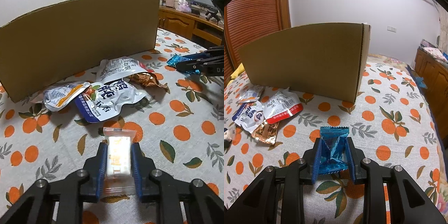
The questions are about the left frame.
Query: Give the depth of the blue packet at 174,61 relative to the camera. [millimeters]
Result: 220 mm.
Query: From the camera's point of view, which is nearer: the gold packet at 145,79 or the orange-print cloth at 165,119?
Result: The orange-print cloth.
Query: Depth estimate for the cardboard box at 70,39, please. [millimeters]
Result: 170 mm.
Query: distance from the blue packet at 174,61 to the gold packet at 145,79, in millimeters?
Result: 96 mm.
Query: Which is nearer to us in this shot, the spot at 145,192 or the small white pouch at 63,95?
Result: The spot at 145,192.
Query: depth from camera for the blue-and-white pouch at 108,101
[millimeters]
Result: 155 mm.
